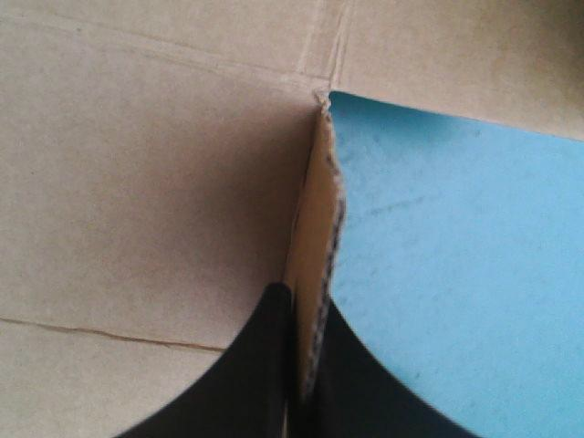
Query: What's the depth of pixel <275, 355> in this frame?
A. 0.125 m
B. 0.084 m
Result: B
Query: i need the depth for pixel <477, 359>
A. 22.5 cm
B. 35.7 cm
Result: A
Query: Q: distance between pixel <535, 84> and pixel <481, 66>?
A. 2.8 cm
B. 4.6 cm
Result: A
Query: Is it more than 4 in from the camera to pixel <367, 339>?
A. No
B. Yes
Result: B
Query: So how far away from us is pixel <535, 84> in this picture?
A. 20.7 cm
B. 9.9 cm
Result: A
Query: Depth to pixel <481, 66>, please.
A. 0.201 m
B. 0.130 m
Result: A
